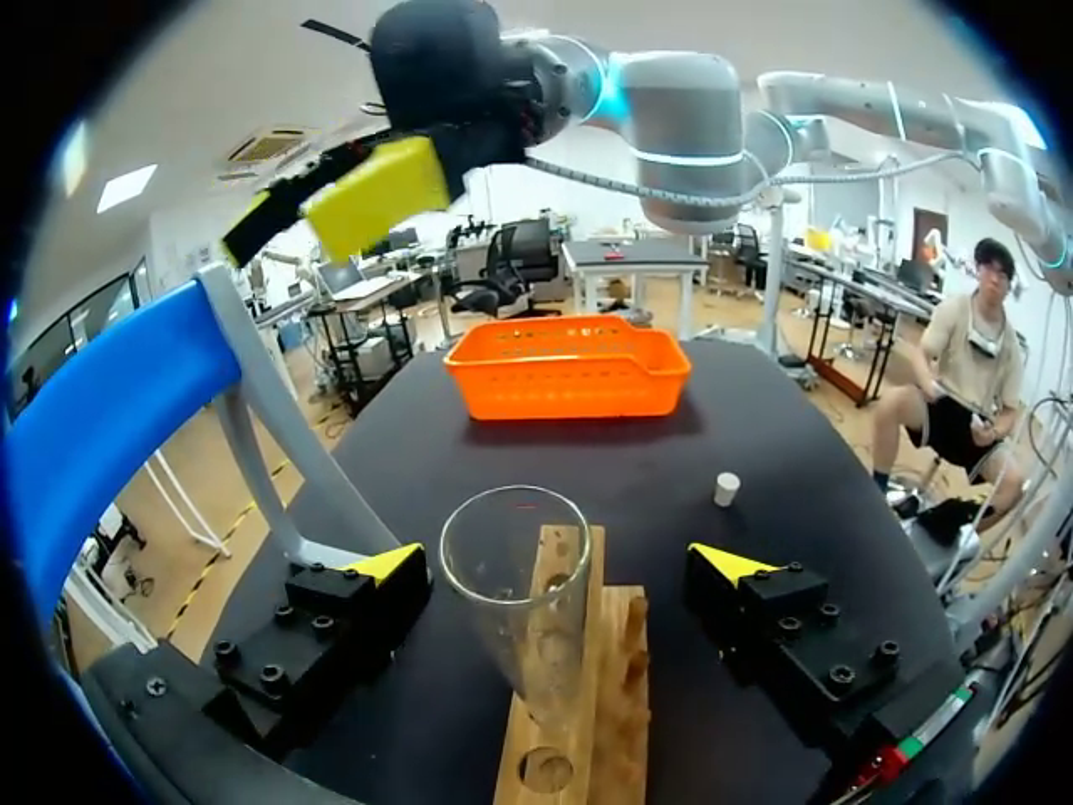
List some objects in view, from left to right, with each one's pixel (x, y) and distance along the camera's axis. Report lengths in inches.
laptop: [346, 282]; 72.0 in
black office chair: [502, 284]; 86.2 in
black office chair: [530, 247]; 116.2 in
orange plastic basket: [585, 366]; 15.2 in
white desk: [587, 262]; 62.1 in
white cylindrical cap: [728, 485]; 11.3 in
black office chair: [750, 255]; 140.5 in

